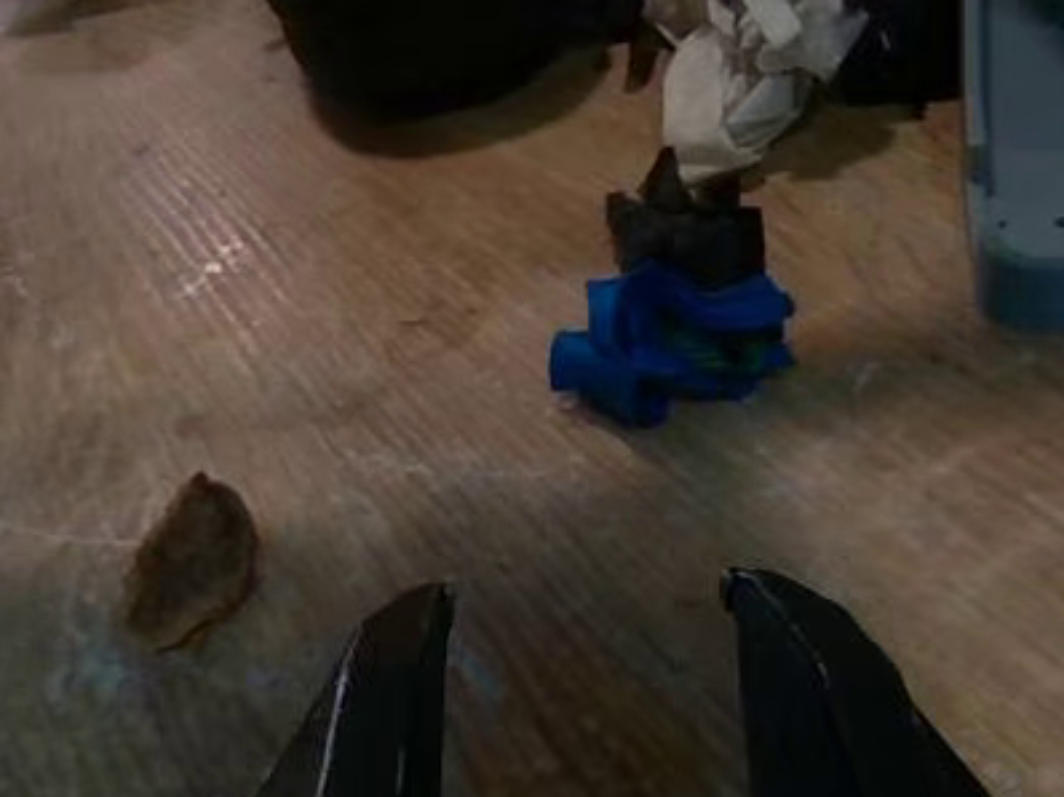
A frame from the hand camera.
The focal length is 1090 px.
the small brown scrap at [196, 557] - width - 1.8 cm
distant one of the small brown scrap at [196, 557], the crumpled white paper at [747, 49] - The crumpled white paper
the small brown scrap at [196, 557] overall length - 2.5 cm
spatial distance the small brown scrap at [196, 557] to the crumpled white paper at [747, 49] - 12.7 cm
